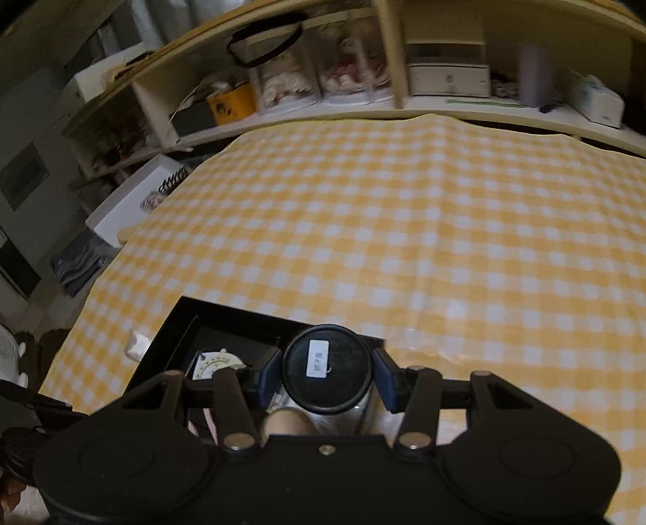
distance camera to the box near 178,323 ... 26.2 centimeters
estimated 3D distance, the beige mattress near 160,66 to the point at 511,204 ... not in this picture
